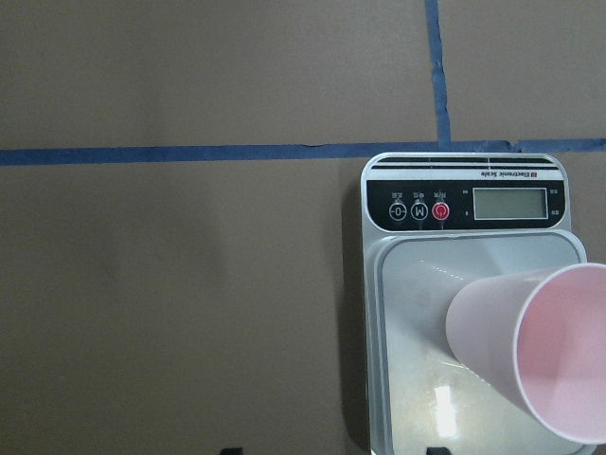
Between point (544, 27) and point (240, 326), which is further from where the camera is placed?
point (544, 27)

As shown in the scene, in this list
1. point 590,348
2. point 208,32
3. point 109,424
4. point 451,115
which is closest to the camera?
point 590,348

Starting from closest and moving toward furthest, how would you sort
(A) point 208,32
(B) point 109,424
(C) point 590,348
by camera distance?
(C) point 590,348
(B) point 109,424
(A) point 208,32

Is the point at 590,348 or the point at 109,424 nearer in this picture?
the point at 590,348

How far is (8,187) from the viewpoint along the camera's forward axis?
0.27 meters

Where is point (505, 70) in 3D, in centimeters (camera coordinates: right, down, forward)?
(14.8, -11.7, 32.3)

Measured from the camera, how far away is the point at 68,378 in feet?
0.89

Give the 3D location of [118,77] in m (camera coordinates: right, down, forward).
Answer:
(-0.120, -0.099, 0.285)

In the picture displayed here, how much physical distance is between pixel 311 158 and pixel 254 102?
0.177ft

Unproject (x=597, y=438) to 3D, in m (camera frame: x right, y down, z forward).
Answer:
(0.131, 0.093, 0.195)

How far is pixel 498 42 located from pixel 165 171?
25.7cm

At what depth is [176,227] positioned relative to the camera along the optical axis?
28.6cm

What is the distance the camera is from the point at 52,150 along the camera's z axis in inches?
10.92

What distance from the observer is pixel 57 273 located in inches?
10.79

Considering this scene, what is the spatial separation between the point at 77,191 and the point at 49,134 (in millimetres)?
40

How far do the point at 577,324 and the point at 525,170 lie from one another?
0.11m

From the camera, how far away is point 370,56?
0.31 meters

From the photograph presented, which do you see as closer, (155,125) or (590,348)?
(590,348)

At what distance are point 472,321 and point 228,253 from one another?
0.502 feet

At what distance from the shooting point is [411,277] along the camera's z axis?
0.27 m

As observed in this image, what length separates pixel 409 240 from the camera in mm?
270

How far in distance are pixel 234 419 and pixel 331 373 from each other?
0.229ft

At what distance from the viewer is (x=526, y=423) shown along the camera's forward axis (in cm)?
27.6
